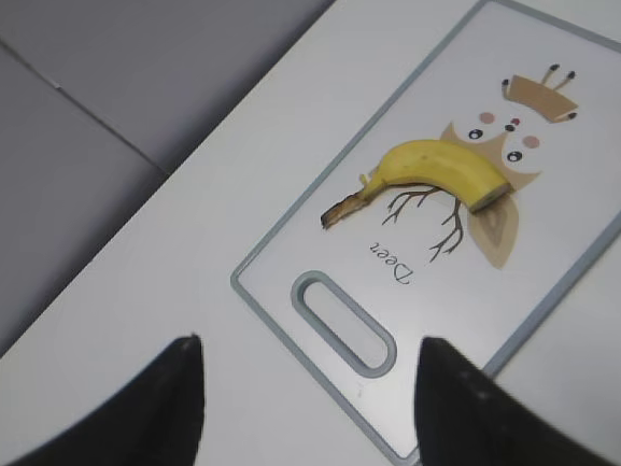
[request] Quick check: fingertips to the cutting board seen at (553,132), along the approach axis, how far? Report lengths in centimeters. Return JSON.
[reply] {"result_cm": 33.5}
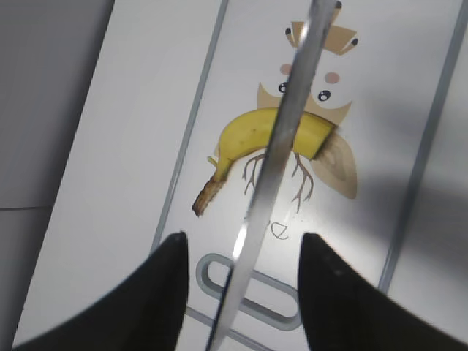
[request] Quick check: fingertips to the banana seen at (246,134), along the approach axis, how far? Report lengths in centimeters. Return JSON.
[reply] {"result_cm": 21.8}
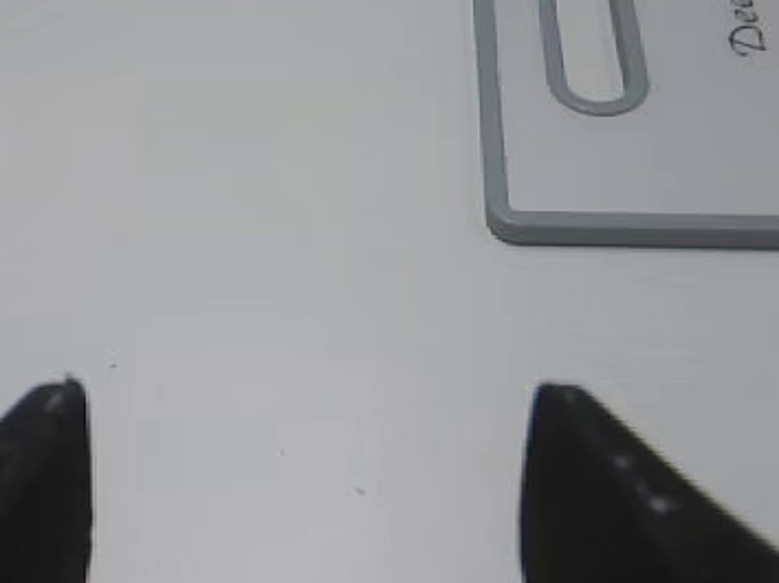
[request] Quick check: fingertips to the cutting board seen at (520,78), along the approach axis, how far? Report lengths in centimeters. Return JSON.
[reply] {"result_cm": 34.9}
